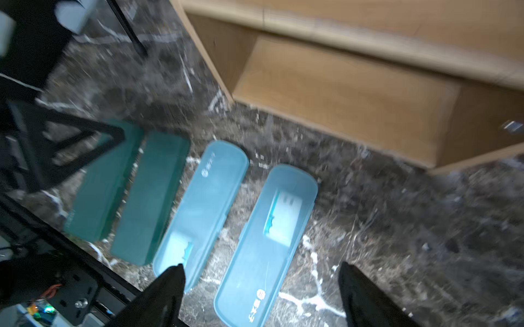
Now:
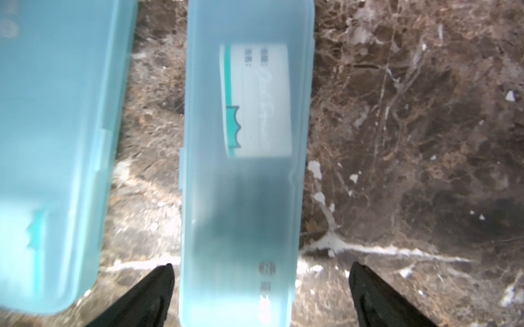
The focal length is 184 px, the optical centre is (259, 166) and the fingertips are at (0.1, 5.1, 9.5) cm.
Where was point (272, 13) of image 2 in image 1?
[299, 185]
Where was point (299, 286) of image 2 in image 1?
[296, 322]
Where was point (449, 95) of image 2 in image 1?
[389, 237]
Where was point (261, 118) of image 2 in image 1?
[282, 225]
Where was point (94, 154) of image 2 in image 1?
[218, 225]
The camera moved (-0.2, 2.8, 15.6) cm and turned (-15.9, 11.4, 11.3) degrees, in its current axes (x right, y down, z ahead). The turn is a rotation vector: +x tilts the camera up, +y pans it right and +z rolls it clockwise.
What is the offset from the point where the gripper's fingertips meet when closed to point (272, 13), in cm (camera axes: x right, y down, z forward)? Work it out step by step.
Same point in image 1: (299, 185)
Lens distortion: small, but non-square pixels can throw off triangulation
Estimated depth ~ 10.2 cm
Right of the camera ~ 0.7 cm
Down from the camera ~ -7.9 cm
From the fingertips = (right, down, depth) - fingertips = (0.7, -7.9, 10.2) - (0.1, 5.1, 9.5) = (0.6, -13.0, 0.7) cm
Would closing now pinch that exact spot? no
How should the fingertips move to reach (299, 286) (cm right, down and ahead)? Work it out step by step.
Same point in image 1: (296, 322)
Lens distortion: small, but non-square pixels can throw off triangulation
Estimated depth ~ 13.4 cm
Right of the camera ~ 2.9 cm
Down from the camera ~ 8.2 cm
From the fingertips = (right, down, depth) - fingertips = (2.9, 8.2, 13.4) - (0.1, 5.1, 9.5) = (2.8, 3.1, 3.9) cm
Would closing now pinch that exact spot? no
